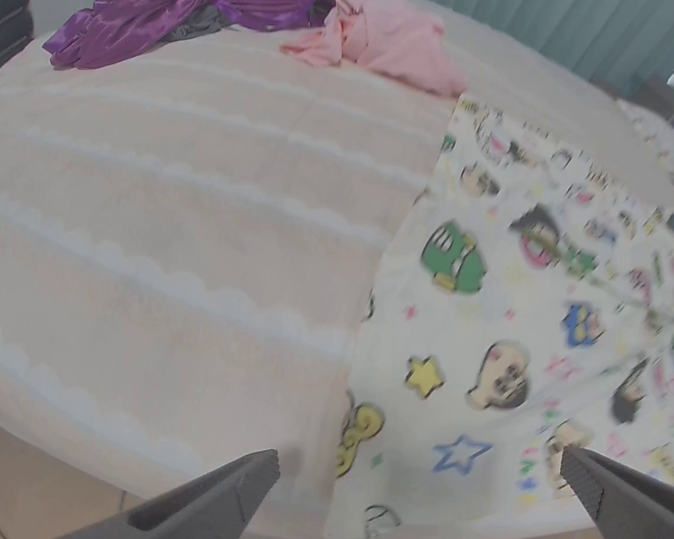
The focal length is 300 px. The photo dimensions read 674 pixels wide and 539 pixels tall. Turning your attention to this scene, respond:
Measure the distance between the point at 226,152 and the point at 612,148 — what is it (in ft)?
2.35

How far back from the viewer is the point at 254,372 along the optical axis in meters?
0.14

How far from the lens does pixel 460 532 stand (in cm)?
11.2

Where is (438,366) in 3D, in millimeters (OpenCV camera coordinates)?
(53, 53, 150)

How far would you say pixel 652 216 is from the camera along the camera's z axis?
0.29 metres

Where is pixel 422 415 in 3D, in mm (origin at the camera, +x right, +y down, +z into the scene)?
(41, 74, 136)

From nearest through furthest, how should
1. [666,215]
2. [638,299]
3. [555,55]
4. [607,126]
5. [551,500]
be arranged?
[551,500]
[638,299]
[666,215]
[607,126]
[555,55]

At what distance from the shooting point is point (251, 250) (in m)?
0.18

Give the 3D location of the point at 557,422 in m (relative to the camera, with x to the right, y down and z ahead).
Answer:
(0.131, 0.093, 0.134)

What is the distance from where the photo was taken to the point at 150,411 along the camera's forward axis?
125 millimetres

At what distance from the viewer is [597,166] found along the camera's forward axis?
1.029 feet

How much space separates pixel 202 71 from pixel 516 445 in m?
0.43

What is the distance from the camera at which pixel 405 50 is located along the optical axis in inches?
12.67

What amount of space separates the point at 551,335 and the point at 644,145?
978 millimetres

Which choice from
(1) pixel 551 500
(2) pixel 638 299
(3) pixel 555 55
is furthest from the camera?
(3) pixel 555 55

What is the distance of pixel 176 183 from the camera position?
0.20 m

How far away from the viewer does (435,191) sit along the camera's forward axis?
0.757ft

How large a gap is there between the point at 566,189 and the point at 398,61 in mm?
257

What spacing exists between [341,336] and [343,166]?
138 mm

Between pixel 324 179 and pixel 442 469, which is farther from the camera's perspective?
pixel 324 179

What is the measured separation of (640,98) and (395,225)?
1.89m

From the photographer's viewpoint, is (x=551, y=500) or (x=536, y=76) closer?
(x=551, y=500)

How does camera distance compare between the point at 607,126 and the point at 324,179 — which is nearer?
the point at 324,179
